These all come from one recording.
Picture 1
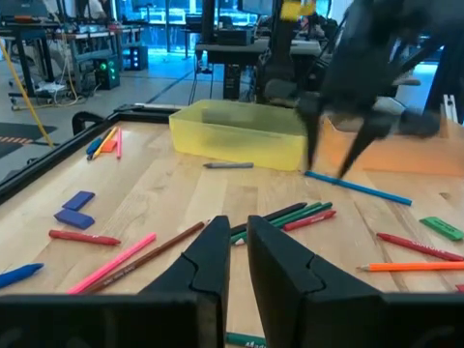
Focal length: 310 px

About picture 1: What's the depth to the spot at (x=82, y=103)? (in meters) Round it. 4.1 m, roughly.
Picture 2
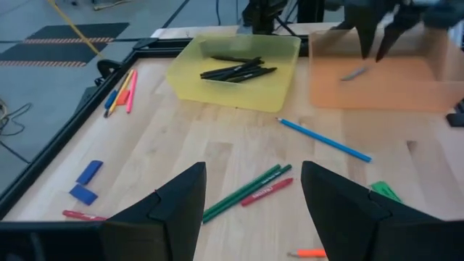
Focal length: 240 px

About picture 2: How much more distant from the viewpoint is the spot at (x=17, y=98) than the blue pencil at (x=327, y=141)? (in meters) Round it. Estimated 1.9 m.
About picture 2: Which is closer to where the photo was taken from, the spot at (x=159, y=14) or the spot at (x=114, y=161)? The spot at (x=114, y=161) is closest.
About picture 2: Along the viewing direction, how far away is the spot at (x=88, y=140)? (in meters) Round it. Close to 0.5 m.
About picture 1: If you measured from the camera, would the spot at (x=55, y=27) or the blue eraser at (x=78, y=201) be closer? That's the blue eraser at (x=78, y=201).
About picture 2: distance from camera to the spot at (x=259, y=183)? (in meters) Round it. Looks like 0.4 m.
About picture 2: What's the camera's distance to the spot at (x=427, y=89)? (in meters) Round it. Close to 0.4 m.
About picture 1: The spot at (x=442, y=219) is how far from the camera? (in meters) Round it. That's 0.4 m.
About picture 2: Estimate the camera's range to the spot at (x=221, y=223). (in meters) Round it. 0.3 m, roughly.
